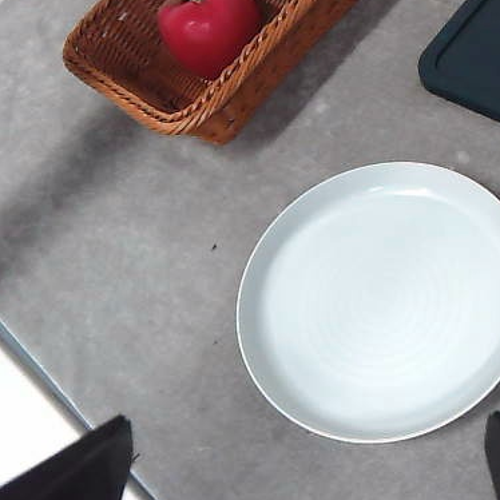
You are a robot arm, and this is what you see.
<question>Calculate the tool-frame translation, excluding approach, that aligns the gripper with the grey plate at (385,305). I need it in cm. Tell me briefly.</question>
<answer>It's 4.8cm to the right and 7.5cm down.</answer>
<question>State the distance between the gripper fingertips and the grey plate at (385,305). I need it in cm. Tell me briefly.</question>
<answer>The gap is 26.2cm.</answer>
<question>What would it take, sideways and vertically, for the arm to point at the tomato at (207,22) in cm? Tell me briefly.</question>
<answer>Move 7.6cm to the left and 9.4cm up.</answer>
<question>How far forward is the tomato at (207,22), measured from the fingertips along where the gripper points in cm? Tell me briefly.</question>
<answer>It's 39.7cm.</answer>
